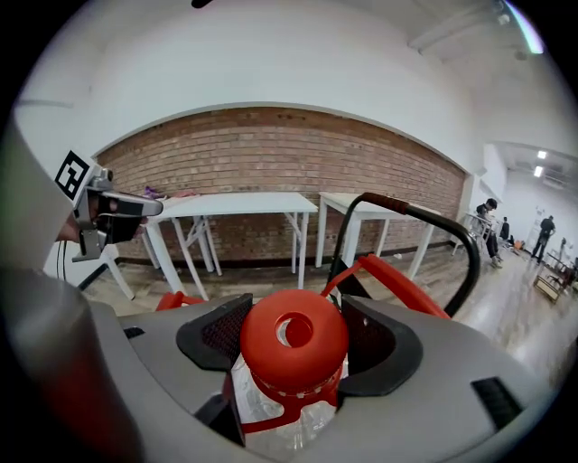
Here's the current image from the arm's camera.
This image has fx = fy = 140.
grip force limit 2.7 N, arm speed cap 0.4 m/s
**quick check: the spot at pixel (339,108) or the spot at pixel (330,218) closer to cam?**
The spot at pixel (339,108)

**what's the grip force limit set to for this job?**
2.7 N

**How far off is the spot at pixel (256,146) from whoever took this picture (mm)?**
951 millimeters

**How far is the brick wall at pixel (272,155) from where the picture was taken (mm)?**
996 millimeters

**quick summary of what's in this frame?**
A fisheye view of a bright room with white tables along a brick wall, a red round-topped object with a hole between the dark gripper fingers up front, and a few people off to the right.

